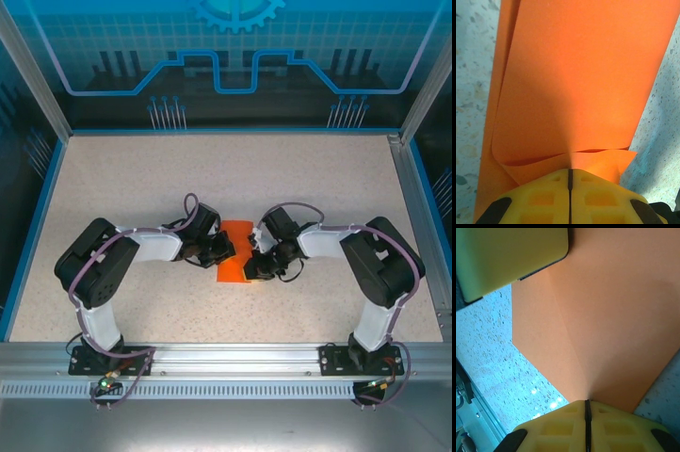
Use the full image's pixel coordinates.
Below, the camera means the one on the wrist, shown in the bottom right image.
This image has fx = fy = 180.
Is the gripper currently to the right of the paper located at 622,312, so that it must move left? Return a boolean.

False

Let me know the depth of the paper located at 622,312. Measure in cm. A rough figure will do. Digits only.

6

